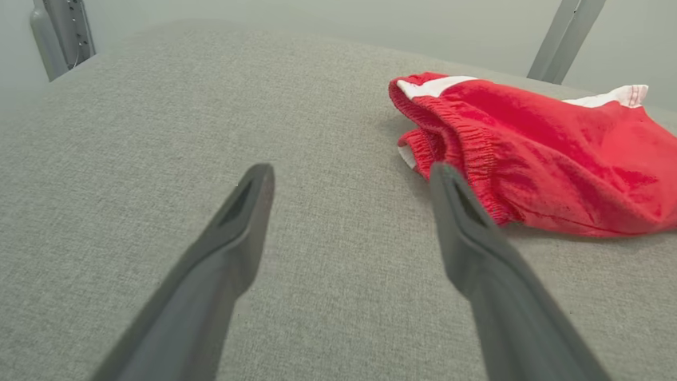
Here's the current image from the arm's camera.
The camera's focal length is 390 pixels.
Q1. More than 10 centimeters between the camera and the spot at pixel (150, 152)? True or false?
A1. True.

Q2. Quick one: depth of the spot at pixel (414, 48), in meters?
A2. 0.764 meters.

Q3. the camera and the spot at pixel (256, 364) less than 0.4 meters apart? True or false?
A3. True.

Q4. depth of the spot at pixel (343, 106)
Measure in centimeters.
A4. 34.6 centimeters.

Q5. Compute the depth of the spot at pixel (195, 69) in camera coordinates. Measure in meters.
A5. 0.372 meters.

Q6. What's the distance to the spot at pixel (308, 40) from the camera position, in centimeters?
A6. 46.6 centimeters.

